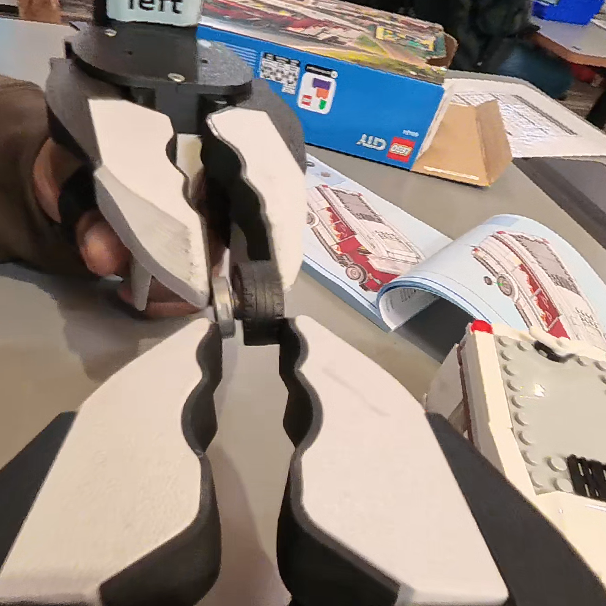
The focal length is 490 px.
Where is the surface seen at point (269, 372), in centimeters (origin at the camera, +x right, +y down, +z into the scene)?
(-1.9, 4.1, 26.6)

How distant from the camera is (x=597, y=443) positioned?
17.5 cm

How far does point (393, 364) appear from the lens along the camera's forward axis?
292mm

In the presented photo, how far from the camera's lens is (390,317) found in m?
0.314

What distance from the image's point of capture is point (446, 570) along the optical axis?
64 millimetres

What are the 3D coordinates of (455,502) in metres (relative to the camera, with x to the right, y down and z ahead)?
(0.023, 0.032, 0.075)

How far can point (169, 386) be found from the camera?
0.098m

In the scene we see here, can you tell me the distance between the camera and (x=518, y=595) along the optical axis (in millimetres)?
62

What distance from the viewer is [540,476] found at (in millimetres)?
156

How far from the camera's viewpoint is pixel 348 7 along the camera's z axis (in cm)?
58.3

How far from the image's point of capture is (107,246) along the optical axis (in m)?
0.171
